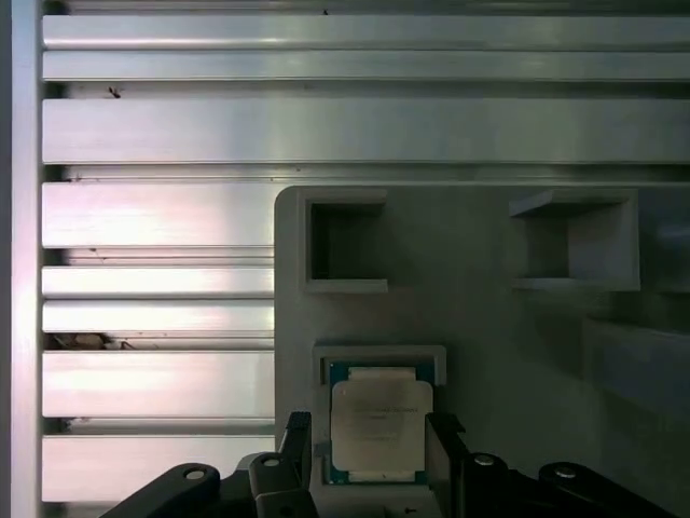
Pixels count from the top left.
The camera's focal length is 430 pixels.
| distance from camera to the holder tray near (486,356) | 19 cm |
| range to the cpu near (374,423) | 18 cm |
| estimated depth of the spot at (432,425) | 14 cm |
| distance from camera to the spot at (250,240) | 20 cm |
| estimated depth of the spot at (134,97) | 20 cm |
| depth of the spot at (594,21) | 20 cm |
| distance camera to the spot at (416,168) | 20 cm |
